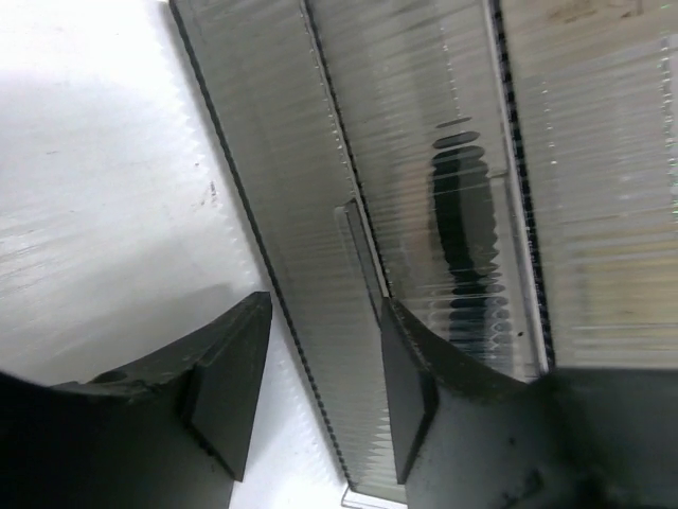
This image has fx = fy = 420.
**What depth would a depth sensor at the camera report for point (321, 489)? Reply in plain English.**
Estimated at 20.2 cm.

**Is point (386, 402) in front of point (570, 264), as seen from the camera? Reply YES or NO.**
NO

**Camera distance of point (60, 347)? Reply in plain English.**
Roughly 10.9 cm.

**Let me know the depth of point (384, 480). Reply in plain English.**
19.1 cm, roughly.

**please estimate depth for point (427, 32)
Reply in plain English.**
10.9 cm.

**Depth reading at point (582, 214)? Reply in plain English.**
Roughly 11.2 cm from the viewpoint.

